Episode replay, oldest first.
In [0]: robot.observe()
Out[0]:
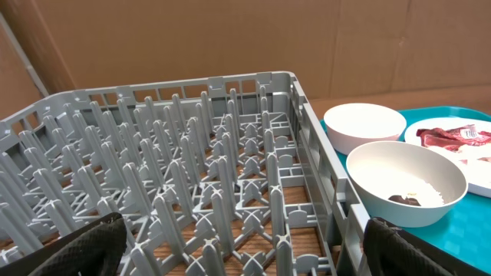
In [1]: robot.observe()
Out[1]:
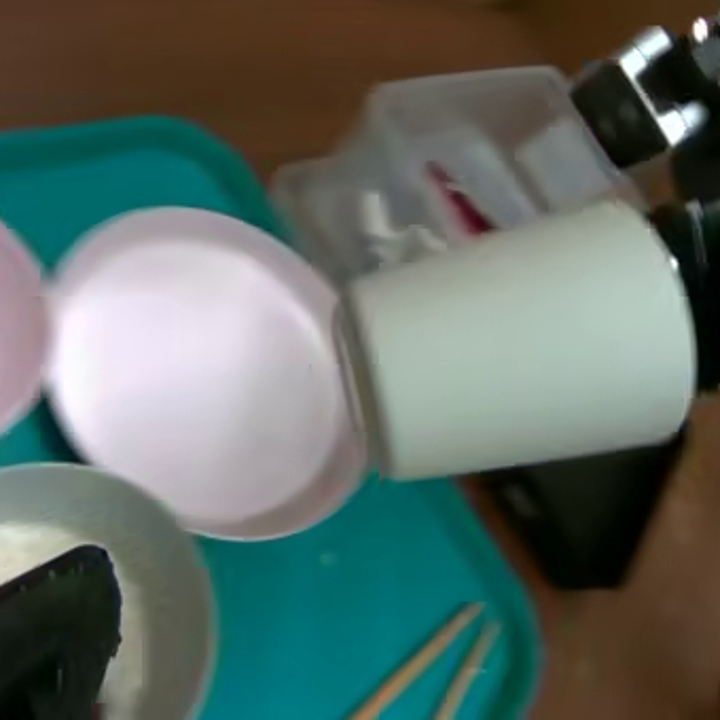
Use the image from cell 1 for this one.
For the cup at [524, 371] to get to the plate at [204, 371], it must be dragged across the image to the left.
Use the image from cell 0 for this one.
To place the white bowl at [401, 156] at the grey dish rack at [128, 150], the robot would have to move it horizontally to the left in the image.
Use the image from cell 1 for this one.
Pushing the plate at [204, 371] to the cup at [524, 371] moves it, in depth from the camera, closer
